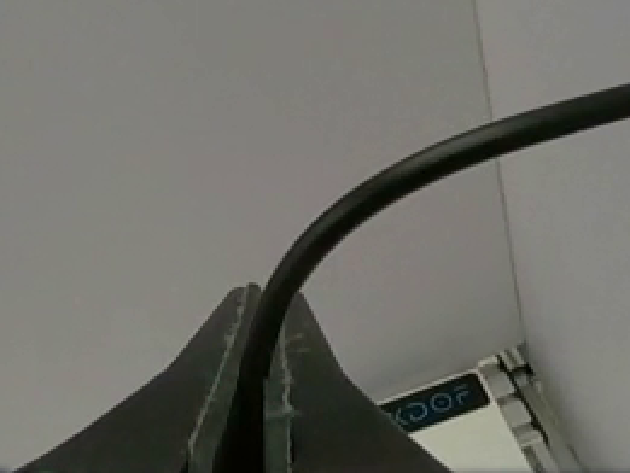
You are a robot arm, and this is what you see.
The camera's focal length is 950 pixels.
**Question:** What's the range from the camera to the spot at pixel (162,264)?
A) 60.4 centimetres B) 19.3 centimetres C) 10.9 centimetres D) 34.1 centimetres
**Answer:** A

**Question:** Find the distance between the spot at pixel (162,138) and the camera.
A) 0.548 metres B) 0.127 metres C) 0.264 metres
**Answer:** A

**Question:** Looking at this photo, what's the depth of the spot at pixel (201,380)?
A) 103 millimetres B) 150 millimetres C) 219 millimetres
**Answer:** A

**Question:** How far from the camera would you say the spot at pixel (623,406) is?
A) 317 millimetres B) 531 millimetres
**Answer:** B

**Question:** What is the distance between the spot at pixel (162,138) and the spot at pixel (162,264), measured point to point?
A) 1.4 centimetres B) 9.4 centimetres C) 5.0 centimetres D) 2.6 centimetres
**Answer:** B

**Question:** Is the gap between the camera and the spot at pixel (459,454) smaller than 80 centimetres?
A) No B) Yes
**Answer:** B

